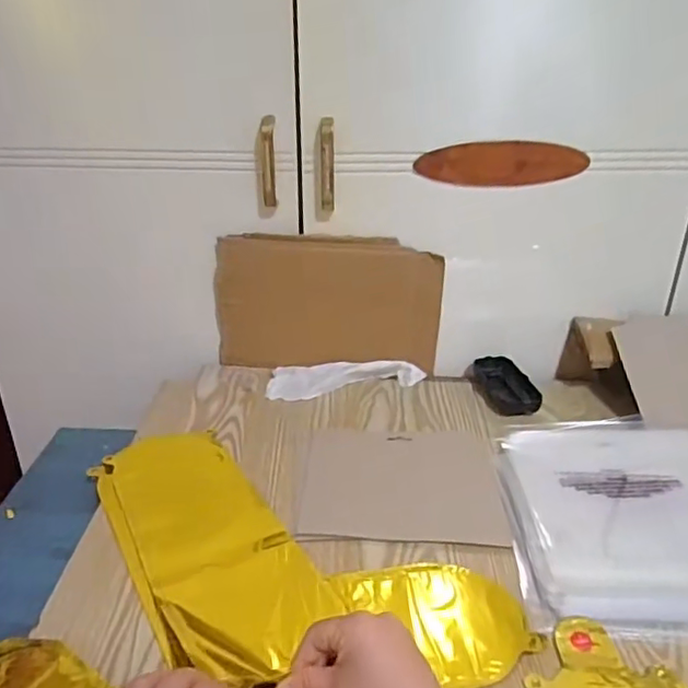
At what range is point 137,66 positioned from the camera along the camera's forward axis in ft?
2.789

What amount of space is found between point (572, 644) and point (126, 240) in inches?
30.60

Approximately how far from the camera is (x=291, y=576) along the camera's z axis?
1.718 ft

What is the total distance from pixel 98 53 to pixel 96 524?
620 mm

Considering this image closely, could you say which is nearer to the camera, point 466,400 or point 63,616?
point 63,616

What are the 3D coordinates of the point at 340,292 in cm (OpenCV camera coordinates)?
(-0.4, -6.5, 79.5)

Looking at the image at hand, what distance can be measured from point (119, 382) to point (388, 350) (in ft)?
1.478

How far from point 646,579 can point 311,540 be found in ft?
0.961

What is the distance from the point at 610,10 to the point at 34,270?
814 mm

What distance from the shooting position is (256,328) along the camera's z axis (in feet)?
2.709

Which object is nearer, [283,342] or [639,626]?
[639,626]

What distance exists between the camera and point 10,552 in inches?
22.84

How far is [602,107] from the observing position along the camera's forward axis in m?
0.734

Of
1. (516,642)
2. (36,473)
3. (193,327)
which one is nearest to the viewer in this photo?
(516,642)

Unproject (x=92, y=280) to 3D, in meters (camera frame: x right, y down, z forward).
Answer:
(-0.384, -0.097, 0.946)

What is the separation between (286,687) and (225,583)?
0.126m

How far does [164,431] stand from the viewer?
0.717 meters

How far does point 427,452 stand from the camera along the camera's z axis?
69.9 centimetres

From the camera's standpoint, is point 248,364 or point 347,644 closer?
point 347,644

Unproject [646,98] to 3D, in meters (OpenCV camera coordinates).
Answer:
(0.339, -0.274, 0.719)

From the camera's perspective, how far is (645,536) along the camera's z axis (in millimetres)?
584

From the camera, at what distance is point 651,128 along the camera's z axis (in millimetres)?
734

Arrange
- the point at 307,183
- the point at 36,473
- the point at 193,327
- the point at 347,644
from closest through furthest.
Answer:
the point at 347,644, the point at 36,473, the point at 307,183, the point at 193,327
